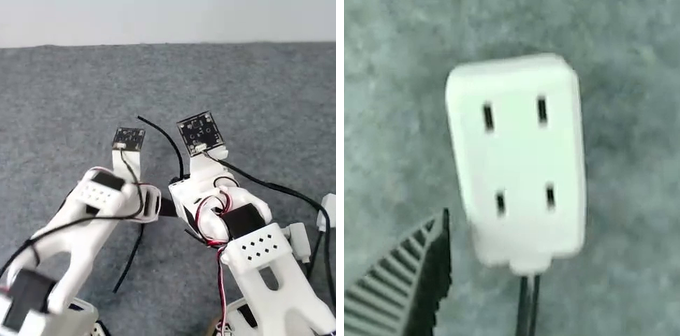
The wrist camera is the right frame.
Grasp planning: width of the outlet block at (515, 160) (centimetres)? 3
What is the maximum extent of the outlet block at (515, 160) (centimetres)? 5
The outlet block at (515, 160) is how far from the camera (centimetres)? 10
